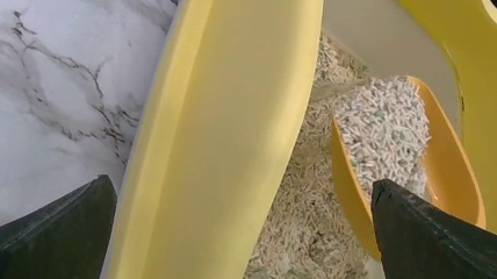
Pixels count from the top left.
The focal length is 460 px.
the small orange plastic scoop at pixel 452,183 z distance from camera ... 279 mm
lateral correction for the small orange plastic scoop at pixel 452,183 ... right
